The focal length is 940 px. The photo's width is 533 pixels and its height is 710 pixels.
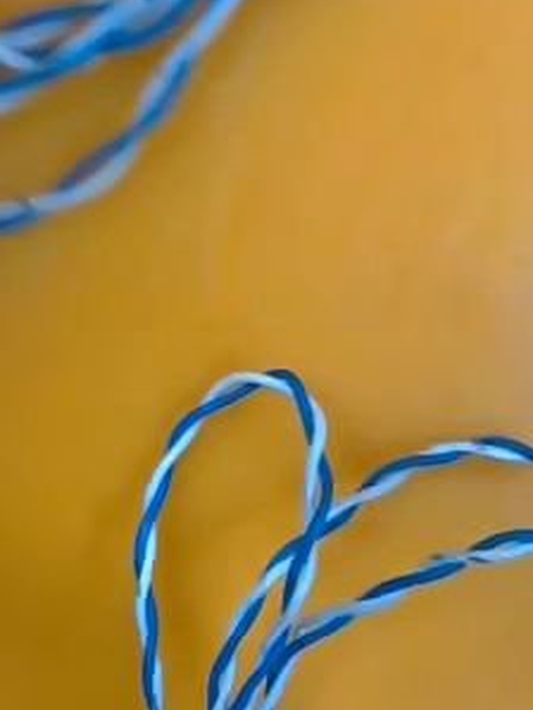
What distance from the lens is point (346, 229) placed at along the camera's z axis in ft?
0.332

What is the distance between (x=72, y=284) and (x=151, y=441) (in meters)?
0.019

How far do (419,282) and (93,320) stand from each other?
3.5 cm

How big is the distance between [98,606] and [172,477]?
0.058ft

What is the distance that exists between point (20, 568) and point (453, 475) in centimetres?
5.0

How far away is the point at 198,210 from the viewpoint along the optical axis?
10.0cm

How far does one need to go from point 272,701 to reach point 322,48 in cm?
7.3

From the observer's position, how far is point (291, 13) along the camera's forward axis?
0.319ft

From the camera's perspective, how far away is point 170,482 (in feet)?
0.342

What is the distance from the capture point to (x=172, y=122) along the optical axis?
0.098 m

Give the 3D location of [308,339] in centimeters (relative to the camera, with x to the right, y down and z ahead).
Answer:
(0.4, -0.2, 10.3)

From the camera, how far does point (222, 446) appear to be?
0.342 feet

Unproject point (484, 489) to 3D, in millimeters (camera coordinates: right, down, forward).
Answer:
(24, 15, 108)

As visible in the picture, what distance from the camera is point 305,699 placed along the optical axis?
11.1cm

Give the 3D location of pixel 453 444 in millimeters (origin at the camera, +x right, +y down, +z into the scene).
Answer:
(21, 10, 107)

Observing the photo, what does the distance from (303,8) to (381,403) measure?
0.042 metres

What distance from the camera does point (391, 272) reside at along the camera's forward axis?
0.103 metres

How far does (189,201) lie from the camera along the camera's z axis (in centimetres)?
9.9
